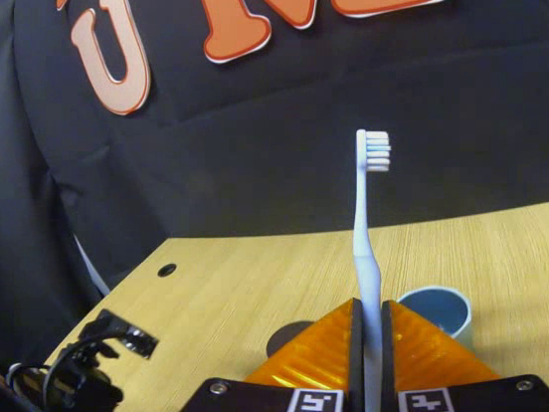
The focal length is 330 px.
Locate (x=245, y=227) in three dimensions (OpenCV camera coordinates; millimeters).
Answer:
(-64, 52, 676)

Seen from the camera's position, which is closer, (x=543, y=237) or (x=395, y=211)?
(x=543, y=237)

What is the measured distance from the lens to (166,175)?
0.67 meters

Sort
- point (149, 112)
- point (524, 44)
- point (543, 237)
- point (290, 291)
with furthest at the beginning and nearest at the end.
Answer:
point (149, 112) > point (290, 291) > point (543, 237) > point (524, 44)

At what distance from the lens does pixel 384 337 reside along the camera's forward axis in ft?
0.35

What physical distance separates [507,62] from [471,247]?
29.0 cm

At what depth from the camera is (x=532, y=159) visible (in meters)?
0.33

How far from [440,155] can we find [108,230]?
0.97 m

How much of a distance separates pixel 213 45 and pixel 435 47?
12.08 inches

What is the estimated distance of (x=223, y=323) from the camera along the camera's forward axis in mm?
474

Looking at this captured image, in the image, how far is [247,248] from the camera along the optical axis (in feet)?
2.16

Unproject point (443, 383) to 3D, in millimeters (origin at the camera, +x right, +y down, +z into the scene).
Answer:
(43, 62, 71)

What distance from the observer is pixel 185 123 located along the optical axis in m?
0.54

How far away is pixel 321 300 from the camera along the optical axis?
43.8 cm

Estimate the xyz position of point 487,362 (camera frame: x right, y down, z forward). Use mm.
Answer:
(193, 191, 232)

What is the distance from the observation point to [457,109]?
33.1 centimetres

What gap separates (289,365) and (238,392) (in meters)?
0.03

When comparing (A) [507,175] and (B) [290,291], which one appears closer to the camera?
(A) [507,175]

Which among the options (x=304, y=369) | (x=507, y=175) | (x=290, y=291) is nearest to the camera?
(x=304, y=369)

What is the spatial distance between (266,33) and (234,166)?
0.27 metres

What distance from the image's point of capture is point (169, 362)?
0.43 meters

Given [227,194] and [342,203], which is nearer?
[342,203]

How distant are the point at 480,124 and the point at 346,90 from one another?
0.608ft
